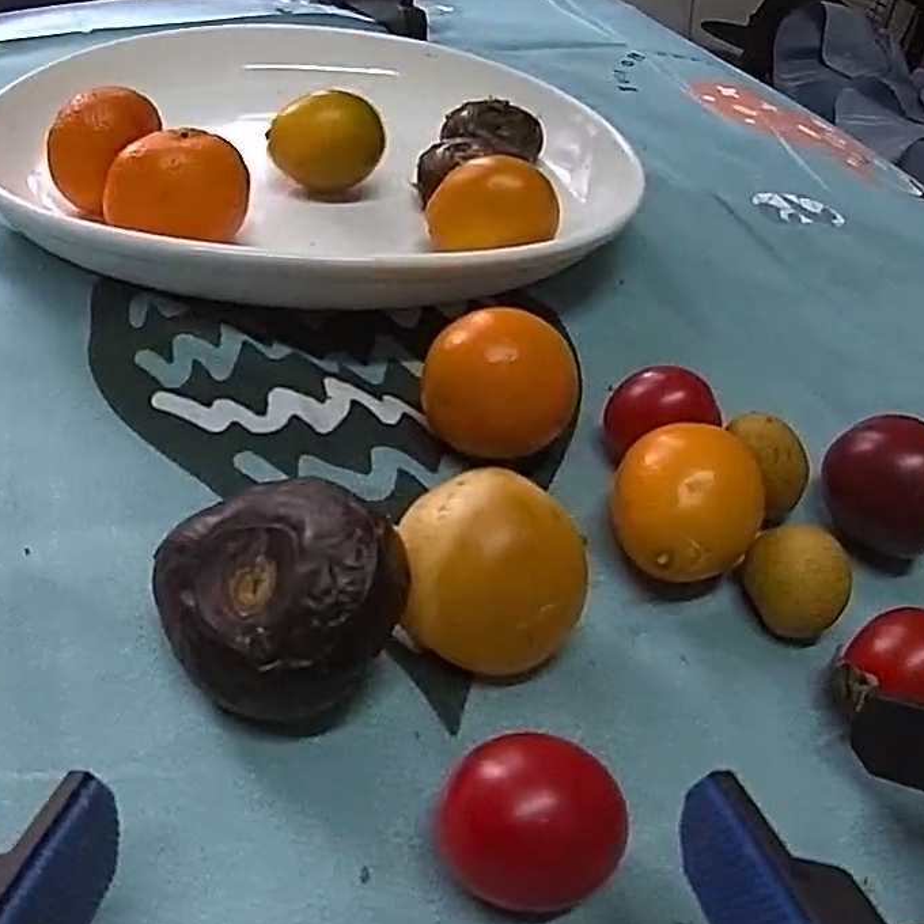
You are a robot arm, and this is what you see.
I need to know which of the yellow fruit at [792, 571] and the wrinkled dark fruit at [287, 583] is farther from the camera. the yellow fruit
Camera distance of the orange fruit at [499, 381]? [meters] 0.191 meters
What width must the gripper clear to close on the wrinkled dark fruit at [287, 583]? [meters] 0.044 meters
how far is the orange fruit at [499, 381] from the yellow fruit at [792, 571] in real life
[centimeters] 8.0 centimeters
